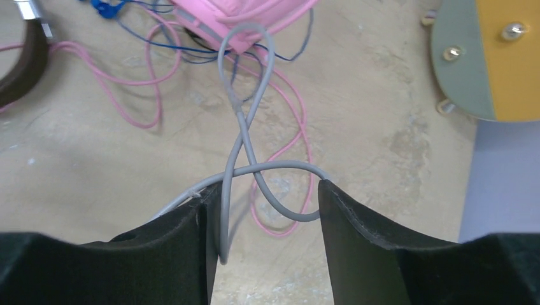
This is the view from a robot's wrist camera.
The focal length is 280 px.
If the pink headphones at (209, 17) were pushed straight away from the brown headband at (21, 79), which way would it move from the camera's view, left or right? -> Right.
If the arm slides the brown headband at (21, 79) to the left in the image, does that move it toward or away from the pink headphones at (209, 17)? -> Away from.
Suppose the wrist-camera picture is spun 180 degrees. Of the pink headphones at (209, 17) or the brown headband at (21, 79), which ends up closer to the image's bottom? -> The pink headphones.
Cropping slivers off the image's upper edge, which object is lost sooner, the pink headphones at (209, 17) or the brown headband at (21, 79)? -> The pink headphones.
